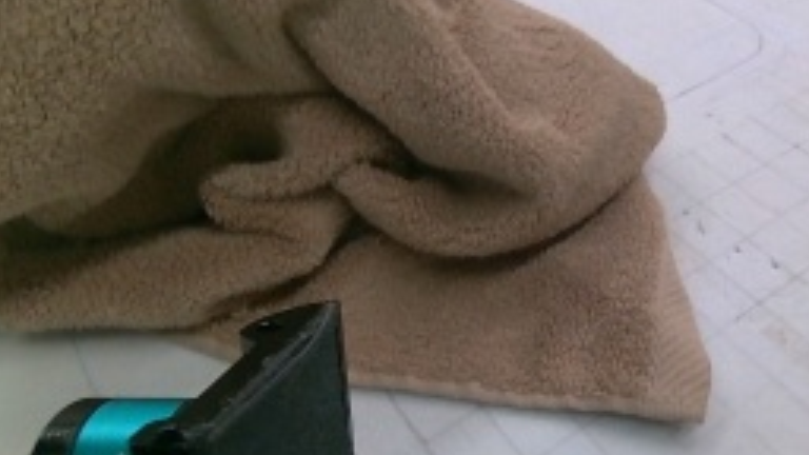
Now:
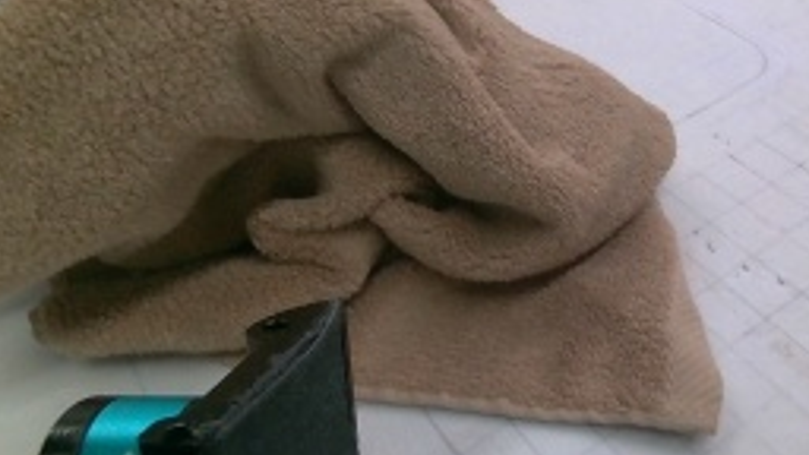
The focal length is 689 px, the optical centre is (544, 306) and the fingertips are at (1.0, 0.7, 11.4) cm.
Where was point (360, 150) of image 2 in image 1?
[323, 110]
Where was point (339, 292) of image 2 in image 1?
[299, 264]
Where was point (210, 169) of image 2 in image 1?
[157, 126]
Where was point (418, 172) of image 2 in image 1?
[385, 135]
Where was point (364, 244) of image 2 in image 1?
[327, 214]
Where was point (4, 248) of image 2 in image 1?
out of view
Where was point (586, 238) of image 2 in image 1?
[566, 212]
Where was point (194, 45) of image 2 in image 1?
out of view
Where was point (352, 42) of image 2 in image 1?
out of view
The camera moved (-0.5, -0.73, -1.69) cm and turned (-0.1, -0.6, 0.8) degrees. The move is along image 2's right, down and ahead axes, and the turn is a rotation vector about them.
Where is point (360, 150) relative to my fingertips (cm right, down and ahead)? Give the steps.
Match in image 1: (323, 110)
Lens distortion: small
Without the rotation = (323, 110) rotated by (0.1, 0.6, -0.8) degrees = (328, 112)
Disparity in y = 112 - 150 = -38 px
Pixels from centre = 112 - 306 = -194 px
Depth = (focal length * move down - pixels from centre * move ahead) / disparity = (689 * (-0.73) - (-194) * (-1.69)) / (-38) = (-502.97 - 327.86) / (-38) = -830.83 / (-38) = 21.9 cm
Right of the camera = (x - centre x) * depth / focal length = (360 - 544) * 21.9 / 689 = -5.8 cm
Down from the camera = (y - centre y) * depth / focal length = (150 - 306) * 21.9 / 689 = -5.0 cm
From the fingertips = (right, down, depth) - fingertips = (-5.8, -5.0, 21.9) - (1.0, 0.7, 11.4) = (-6.8, -5.7, 10.5) cm
Is that point where the fingertips would close? no
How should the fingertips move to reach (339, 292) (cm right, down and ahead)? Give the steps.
Match in image 1: (299, 264)
Lens distortion: small
Without the rotation = (299, 264) rotated by (0.1, 0.6, -0.8) degrees = (307, 266)
Disparity in x = 307 - 339 = -32 px
Pixels from centre = 307 - 544 = -237 px
Depth = (focal length * move right - pixels from centre * move ahead) / disparity = (689 * (-0.5) - (-237) * (-1.69)) / (-32) = (-344.5 - 400.53) / (-32) = -745.03 / (-32) = 23.3 cm
Right of the camera = (x - centre x) * depth / focal length = (339 - 544) * 23.3 / 689 = -6.9 cm
Down from the camera = (y - centre y) * depth / focal length = (292 - 306) * 23.3 / 689 = -0.5 cm
From the fingertips = (right, down, depth) - fingertips = (-6.9, -0.5, 23.3) - (1.0, 0.7, 11.4) = (-7.9, -1.2, 11.9) cm
Is that point where the fingertips would close? no
